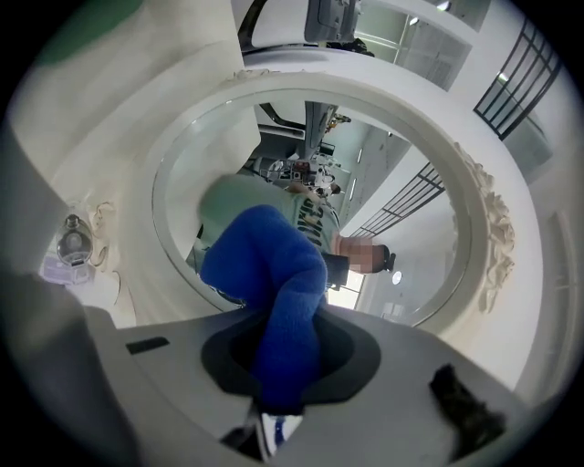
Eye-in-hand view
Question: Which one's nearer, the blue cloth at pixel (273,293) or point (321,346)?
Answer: point (321,346)

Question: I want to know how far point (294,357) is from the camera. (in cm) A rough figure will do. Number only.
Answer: 6

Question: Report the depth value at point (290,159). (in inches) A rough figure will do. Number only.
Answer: 41

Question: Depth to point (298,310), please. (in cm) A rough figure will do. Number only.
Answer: 8

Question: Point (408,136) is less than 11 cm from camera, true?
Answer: no

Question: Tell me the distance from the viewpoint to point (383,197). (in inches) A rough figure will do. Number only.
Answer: 114

